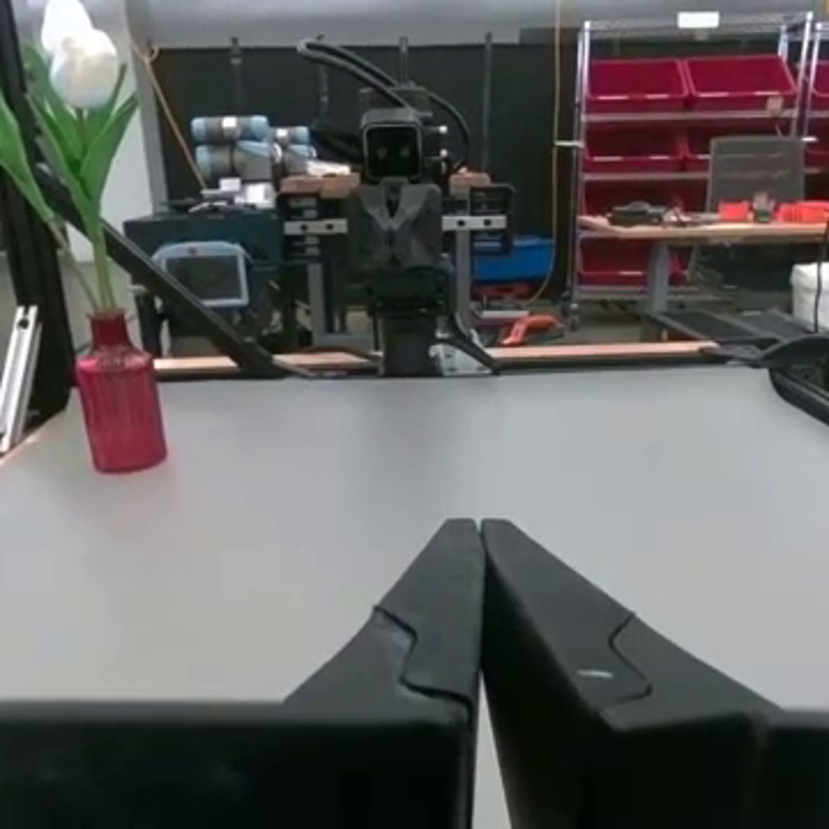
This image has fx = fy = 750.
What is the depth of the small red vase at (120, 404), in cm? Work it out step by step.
True span: about 12.7 cm
Opposite edges: (103, 313), (133, 471)
Apparent span = sqrt((133 - 103)^2 + (471 - 313)^2) = 161 px
Distance = focal length * true span / apparent span = 750 * 12.7 / 161 = 59.2 cm
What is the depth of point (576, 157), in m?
4.310
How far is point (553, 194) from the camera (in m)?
4.528
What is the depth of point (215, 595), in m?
0.423
